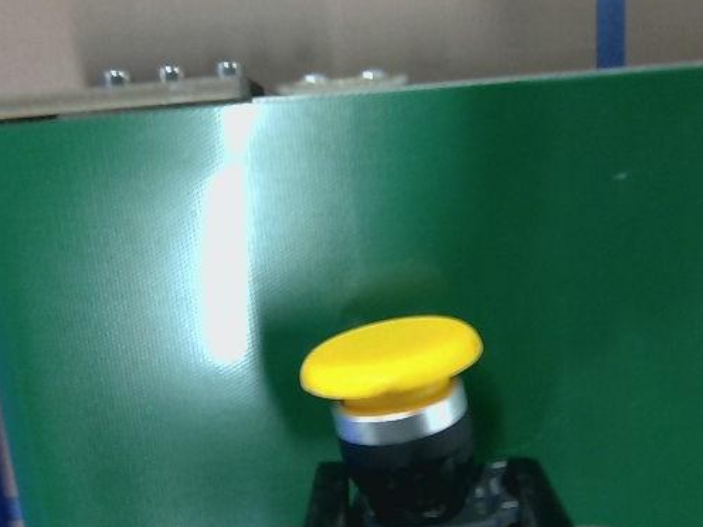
Query: gripper has to go right for the yellow button? Reply YES or NO.
Result: NO
Query: Up-down offset from the TCP line to the yellow button, per the wrist camera in cm? Digits only. Positive means up.
Result: +3.7
Query: Can you tell how far the yellow button is from the camera in cm? Digits only.
Result: 14.2
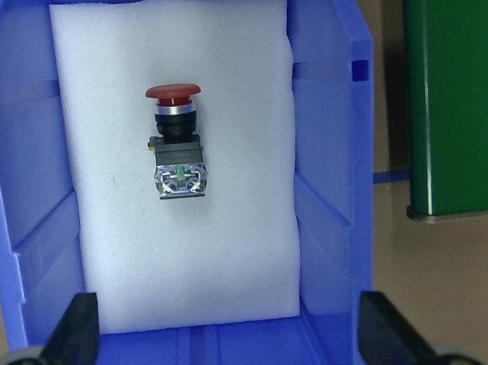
Query: gripper has to go right for the red button? Reply YES or NO.
Result: NO
Query: Up-down offset from the TCP line to the red button, per the wrist camera in cm? Digits only. Use signs: + is up.
Result: +7.8
Query: Can you tell how far the red button is from the camera in cm? Digits only.
Result: 28.9
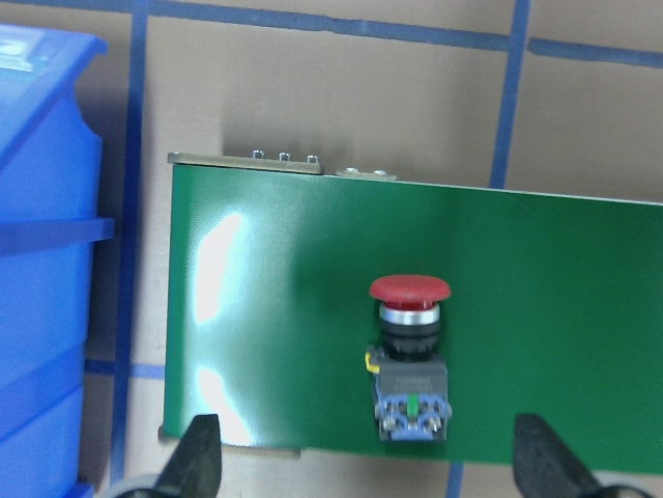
Query: gripper has to go right for the red button? Reply YES or NO.
Result: YES
Query: Up-down offset from the TCP line to the red button, per the wrist camera in cm? Digits only. Count up as positive.
Result: +2.7
Query: Can you tell how far the red button is from the camera in cm? Digits only.
Result: 24.2
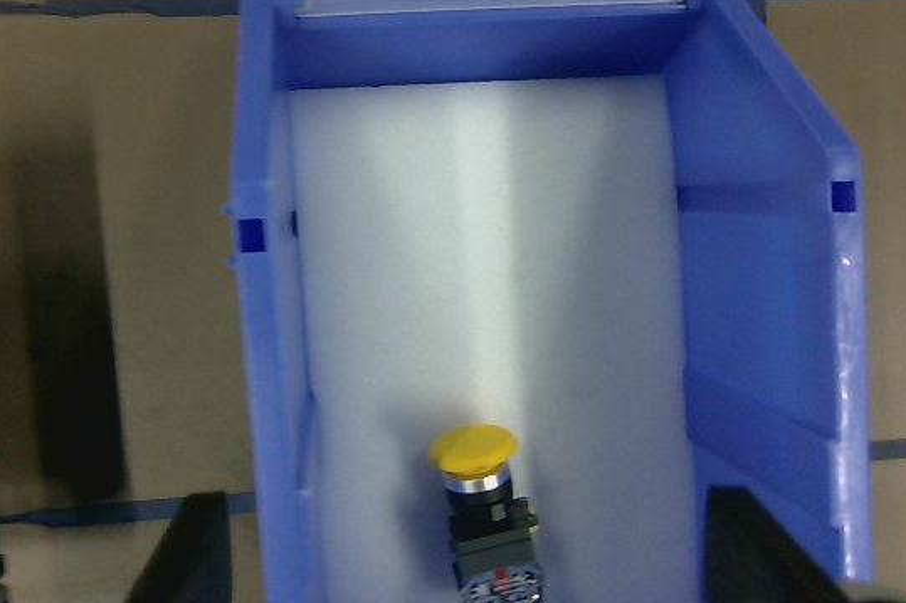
Query: gripper has to go right for the yellow button? Reply YES or NO.
Result: YES
Query: Can you tell how far the yellow button is from the camera in cm? Digits only.
Result: 32.9
